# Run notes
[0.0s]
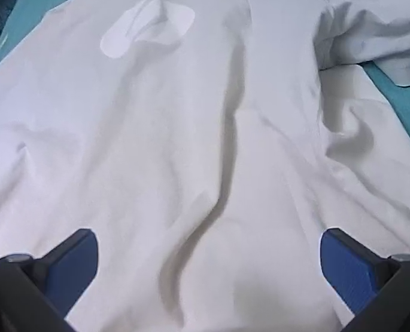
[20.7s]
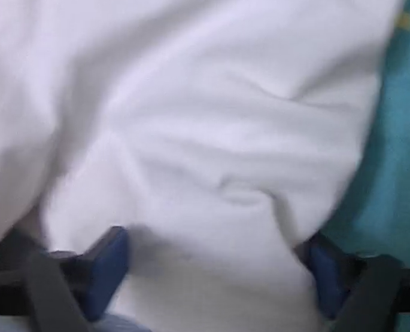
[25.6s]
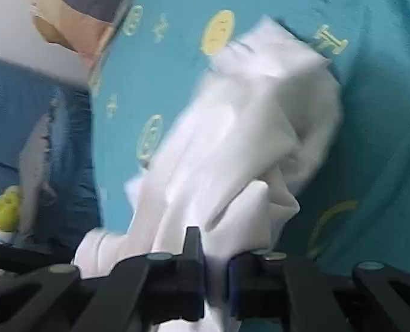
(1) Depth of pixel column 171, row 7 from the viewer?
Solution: 76.9 cm.
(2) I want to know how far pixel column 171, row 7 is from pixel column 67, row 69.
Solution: 83.4 cm
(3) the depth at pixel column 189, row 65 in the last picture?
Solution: It's about 64.9 cm away.
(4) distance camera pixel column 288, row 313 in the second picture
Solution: About 14.0 cm.
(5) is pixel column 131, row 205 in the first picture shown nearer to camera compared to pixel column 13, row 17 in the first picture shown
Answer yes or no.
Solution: Yes
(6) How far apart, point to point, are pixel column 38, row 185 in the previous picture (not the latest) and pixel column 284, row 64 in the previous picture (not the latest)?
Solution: I'd say 11.8 cm.
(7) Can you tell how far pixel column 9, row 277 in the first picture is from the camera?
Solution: The depth is 8.4 cm.
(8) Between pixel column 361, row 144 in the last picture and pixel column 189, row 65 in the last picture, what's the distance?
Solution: 36.5 cm
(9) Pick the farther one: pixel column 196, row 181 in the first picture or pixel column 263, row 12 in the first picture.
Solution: Probably pixel column 263, row 12 in the first picture.
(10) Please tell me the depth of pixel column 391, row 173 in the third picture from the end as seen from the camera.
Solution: Close to 22.0 cm.
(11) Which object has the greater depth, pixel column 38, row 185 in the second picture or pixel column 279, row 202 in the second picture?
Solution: Pixel column 38, row 185 in the second picture is more distant.
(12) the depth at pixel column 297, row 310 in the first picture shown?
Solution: I'd say 21.2 cm.
